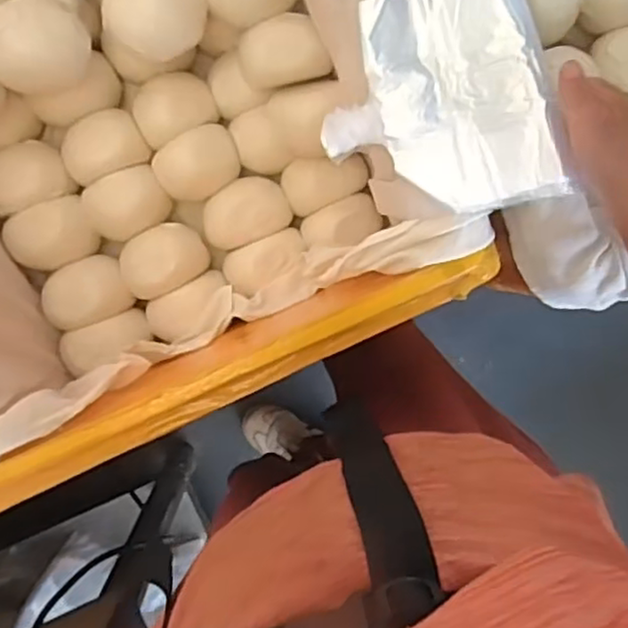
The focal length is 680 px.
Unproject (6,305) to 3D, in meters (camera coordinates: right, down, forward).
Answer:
(-0.272, -0.010, 0.643)

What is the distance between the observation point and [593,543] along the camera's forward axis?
36.5cm

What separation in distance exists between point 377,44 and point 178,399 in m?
0.296

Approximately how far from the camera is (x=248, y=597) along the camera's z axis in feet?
1.120

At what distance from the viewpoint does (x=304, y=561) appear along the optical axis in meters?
0.335

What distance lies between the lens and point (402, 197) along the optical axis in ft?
1.720

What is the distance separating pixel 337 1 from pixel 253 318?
30.4 cm

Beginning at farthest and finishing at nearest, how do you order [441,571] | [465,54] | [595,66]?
[595,66]
[465,54]
[441,571]

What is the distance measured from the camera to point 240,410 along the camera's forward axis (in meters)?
1.183

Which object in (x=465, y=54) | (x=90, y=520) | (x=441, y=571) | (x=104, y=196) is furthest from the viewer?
(x=90, y=520)

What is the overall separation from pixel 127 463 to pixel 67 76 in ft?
2.226

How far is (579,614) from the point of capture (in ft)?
0.791

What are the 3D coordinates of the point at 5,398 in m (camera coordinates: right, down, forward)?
(-0.240, 0.064, 0.570)

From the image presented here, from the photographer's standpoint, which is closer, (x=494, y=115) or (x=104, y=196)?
(x=494, y=115)

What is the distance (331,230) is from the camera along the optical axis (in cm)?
68.0

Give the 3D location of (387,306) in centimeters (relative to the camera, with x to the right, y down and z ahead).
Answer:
(5.7, -0.7, 51.8)

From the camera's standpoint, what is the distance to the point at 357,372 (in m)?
0.836

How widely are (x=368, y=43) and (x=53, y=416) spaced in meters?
0.355

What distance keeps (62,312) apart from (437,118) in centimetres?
40.5

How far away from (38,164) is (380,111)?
13.95 inches

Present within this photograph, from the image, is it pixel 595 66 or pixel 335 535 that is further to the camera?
pixel 595 66

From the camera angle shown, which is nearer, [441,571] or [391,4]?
[441,571]

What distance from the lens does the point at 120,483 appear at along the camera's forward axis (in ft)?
3.688
